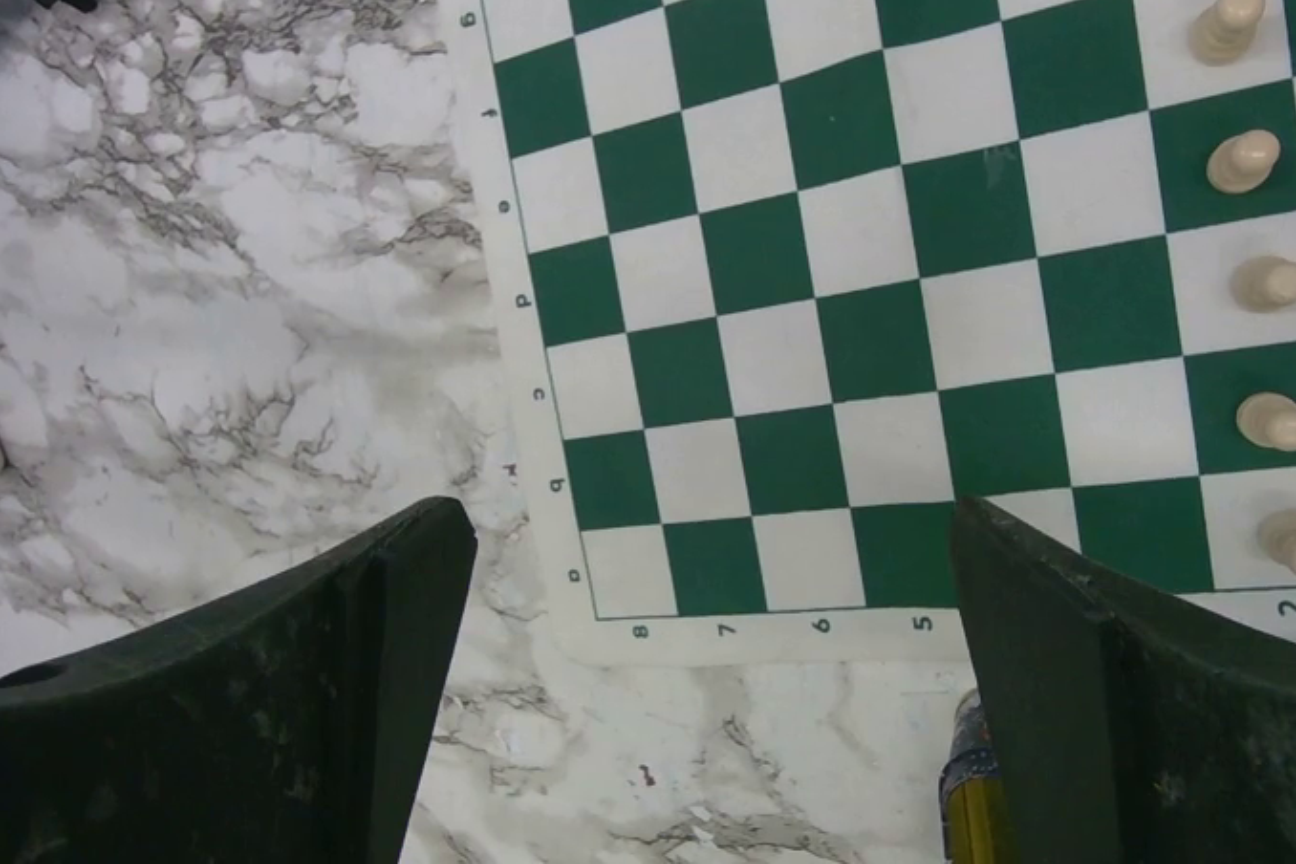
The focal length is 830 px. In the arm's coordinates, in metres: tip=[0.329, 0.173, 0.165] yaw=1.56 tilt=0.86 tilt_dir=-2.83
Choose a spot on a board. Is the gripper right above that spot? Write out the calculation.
Board: pixel (820, 293)
Going straight down, the gripper lands at: (871, 434)
Error right in the picture ≈ -0.017 m
Error up in the picture ≈ 0.049 m
Picture right, in the arm's axes = (cos(yaw), sin(yaw)) = (cos(1.56), sin(1.56)) = (0.011, 1.000)
Picture up, in the arm's axes = (-sin(yaw), cos(yaw)) = (-1.000, 0.011)
Move = error right × picture right + error up × picture up = -0.017 × (0.011, 1.000) + 0.049 × (-1.000, 0.011) = (-0.049, -0.016) m
Goal = tip + move = (0.329, 0.173) + (-0.049, -0.016) = (0.280, 0.157) m
Length of the move = √((-0.049)² + (-0.016)²) = 0.052 m
Lined up (within 0.02 m)? 0.052 ≥ 0.02, so no
